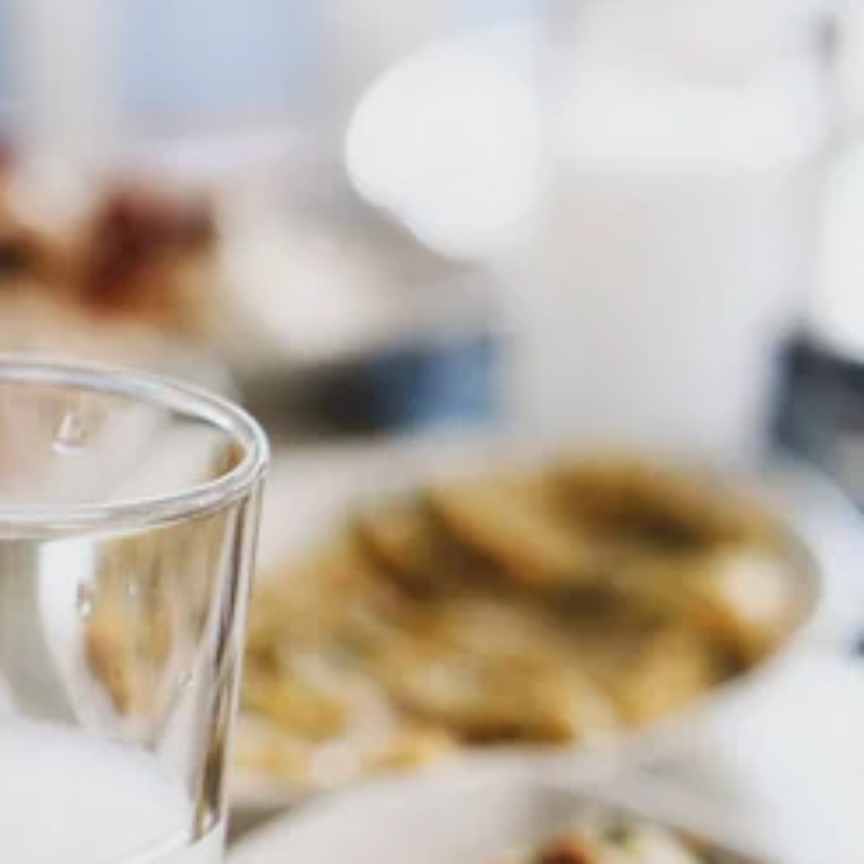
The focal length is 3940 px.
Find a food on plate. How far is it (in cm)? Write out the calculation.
Position in the image: (512, 613)
Edge pixels: (246, 683), (785, 543)
Span in the image = sqrt((785 - 246)^2 + (683 - 543)^2) = 557 px
Physical span: about 10.6 cm
Distance from the camera = focal length * physical span / span in the image = 3940 * 10.6 / 557 = 75.0 cm
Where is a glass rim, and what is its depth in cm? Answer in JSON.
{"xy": [1, 508], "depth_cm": 43.0}
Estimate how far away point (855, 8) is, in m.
0.866
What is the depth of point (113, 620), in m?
0.459
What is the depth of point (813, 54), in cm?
86.0
